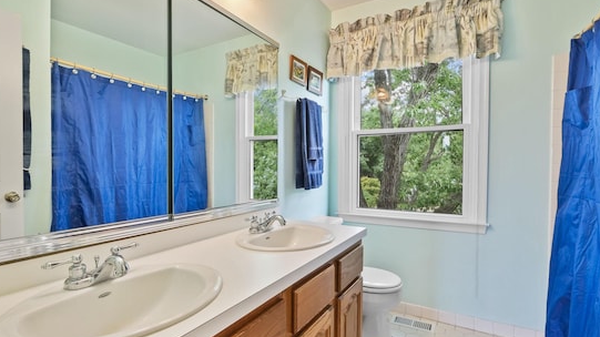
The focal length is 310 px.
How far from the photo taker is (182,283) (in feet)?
3.01

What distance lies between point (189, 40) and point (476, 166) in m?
1.97

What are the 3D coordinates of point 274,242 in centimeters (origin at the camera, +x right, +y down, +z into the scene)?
(-13, 37, 153)

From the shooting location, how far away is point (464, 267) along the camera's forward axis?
2.21m

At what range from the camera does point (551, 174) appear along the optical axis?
6.41 ft

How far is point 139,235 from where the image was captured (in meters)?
1.08

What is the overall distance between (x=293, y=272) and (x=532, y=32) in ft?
7.04

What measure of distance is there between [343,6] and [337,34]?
0.79 feet

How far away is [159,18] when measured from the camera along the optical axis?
1.23 m

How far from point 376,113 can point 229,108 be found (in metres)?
1.35

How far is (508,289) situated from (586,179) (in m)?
0.93

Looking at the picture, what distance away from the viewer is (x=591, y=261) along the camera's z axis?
1.46m

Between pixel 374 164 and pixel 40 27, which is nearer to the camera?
pixel 40 27

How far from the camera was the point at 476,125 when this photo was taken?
2170 millimetres

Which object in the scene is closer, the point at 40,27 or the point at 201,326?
the point at 201,326

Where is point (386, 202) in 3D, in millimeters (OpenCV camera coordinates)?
(687, 274, 2495)

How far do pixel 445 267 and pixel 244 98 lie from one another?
1842 mm

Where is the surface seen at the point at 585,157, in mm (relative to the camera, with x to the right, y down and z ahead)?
(1376, -49, 1561)

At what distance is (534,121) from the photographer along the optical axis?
202 cm

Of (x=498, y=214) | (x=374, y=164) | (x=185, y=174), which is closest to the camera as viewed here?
(x=185, y=174)

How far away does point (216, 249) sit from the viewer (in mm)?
1213

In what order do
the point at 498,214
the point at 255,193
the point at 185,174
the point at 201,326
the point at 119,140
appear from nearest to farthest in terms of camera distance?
the point at 201,326 < the point at 119,140 < the point at 185,174 < the point at 255,193 < the point at 498,214

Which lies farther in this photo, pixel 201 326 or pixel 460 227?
pixel 460 227
